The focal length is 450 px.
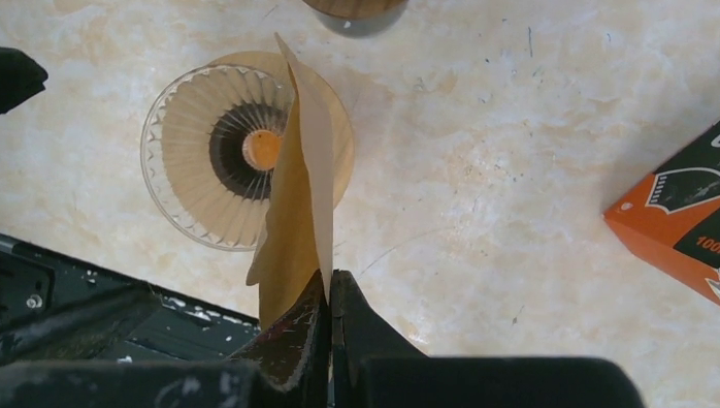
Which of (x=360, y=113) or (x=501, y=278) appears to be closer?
(x=360, y=113)

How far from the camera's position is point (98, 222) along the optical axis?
43.7 centimetres

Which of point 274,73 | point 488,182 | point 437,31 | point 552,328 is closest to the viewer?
point 274,73

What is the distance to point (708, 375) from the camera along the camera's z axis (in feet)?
1.48

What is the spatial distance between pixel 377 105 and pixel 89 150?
28.0 centimetres

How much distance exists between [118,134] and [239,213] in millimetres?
226

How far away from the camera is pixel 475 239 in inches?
16.94

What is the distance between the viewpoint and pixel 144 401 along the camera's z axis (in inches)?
1.21

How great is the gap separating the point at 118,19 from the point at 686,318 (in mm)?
608

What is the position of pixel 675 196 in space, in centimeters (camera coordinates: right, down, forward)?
(25.4, -0.6, 36.5)

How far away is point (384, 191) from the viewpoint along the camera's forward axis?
423mm

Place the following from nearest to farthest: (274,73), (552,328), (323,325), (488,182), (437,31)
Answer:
(323,325)
(274,73)
(437,31)
(488,182)
(552,328)

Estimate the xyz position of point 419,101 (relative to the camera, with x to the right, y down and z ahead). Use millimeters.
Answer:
(53, -92, 405)

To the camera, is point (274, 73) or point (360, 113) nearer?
point (274, 73)

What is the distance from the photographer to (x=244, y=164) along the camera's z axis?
0.942 feet

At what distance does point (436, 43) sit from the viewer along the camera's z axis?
0.39 metres

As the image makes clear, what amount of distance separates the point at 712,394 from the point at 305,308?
1.770 feet

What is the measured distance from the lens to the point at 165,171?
264mm

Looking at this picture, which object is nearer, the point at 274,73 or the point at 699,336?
the point at 274,73

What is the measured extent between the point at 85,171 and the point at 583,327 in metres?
0.52

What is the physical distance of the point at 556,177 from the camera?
0.42m

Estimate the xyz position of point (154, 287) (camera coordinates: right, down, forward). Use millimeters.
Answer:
(-212, 86, 450)

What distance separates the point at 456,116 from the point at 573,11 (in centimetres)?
12.9
